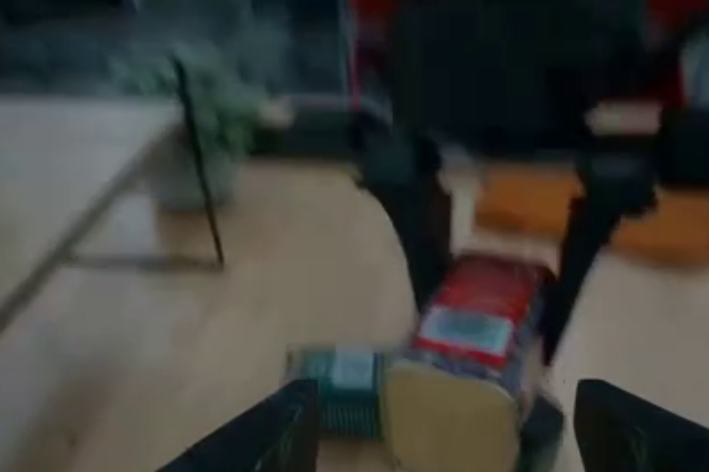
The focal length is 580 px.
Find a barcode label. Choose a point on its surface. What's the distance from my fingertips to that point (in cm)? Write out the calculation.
Where the fingertips would meet: at (450, 407), depth ≈ 11.0 cm
Barcode label: at (461, 329), depth ≈ 20.2 cm
Forward = object depth - fingertip depth = 20.2 - 11.0 = 9.2 cm
Right of the fingertips ≈ 1.2 cm
Down from the fingertips ≈ -1.1 cm
Total distance = sqrt(forward^2 + right^2 + down^2) = sqrt(9.2^2 + 1.2^2 + (-1.1)^2) = 9.3 cm
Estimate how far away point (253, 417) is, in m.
0.087
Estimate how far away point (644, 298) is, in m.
0.482
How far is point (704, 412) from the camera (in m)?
0.386
